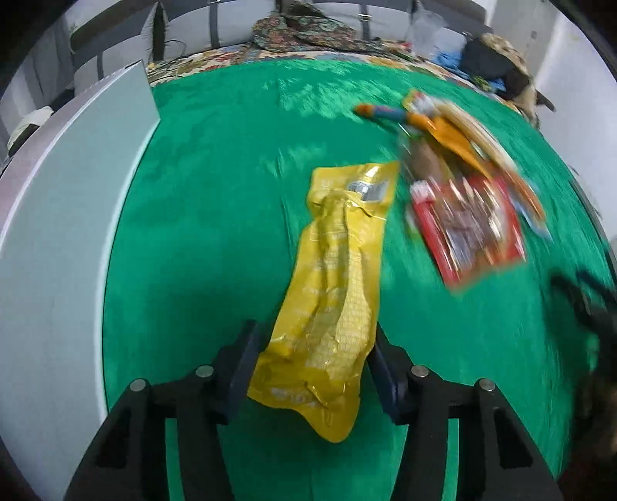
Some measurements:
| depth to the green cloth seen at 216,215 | 5.7 inches |
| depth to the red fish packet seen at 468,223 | 5.4 inches |
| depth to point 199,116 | 8.1 inches |
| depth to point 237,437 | 3.5 inches |
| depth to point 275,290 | 4.9 inches |
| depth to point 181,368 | 4.0 inches |
